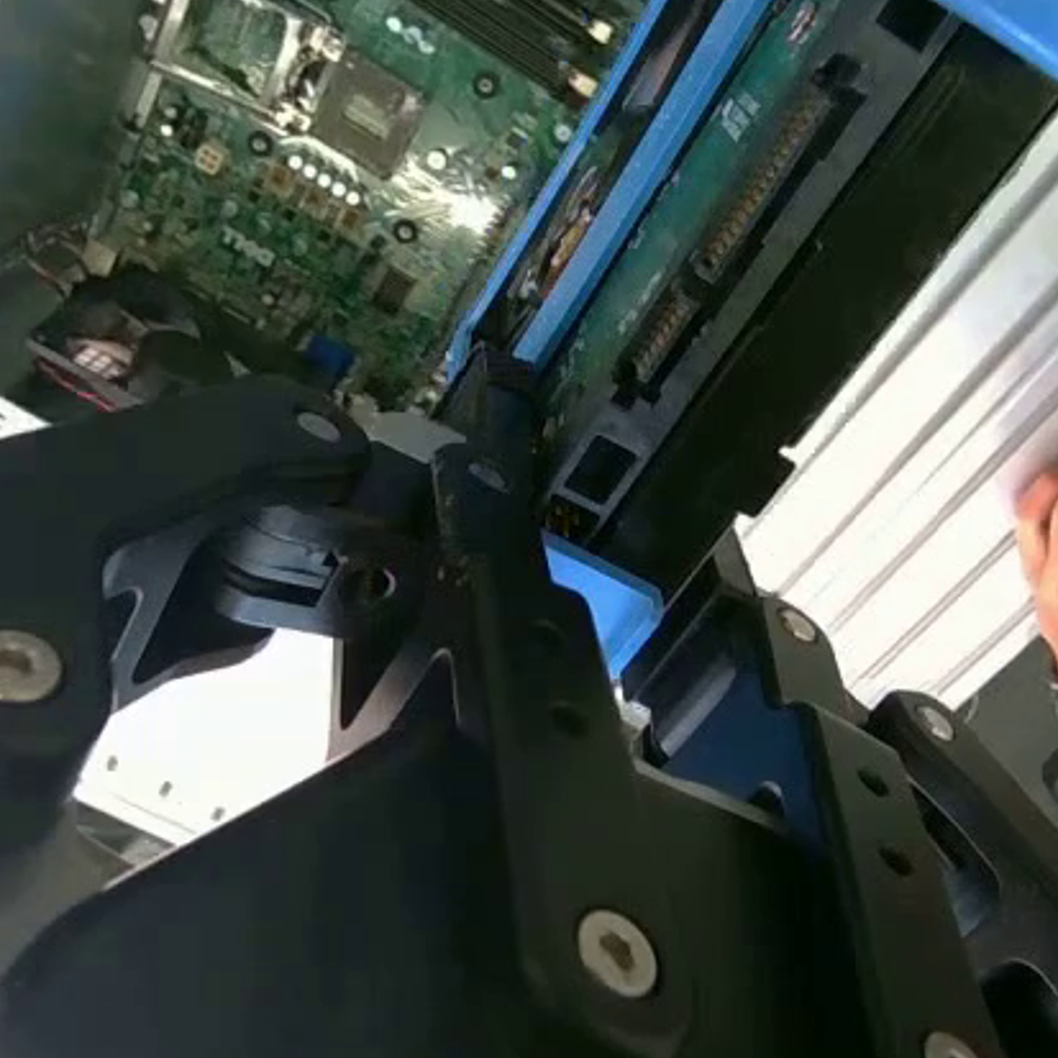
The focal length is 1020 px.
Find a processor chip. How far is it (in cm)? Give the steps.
Position in the image: (370, 111)
Endpoints: (326, 91), (411, 139)
Apparent size = √((411 − 326)² + (139 − 91)²) = 98 px
True size ≈ 4.1 cm
Distance from the camera = focal length × true size ÷ apparent size = 1020 × 4.1 ÷ 98 = 42.7 cm
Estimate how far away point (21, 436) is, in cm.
8.9
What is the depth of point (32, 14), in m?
0.324
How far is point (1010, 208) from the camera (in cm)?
45.6
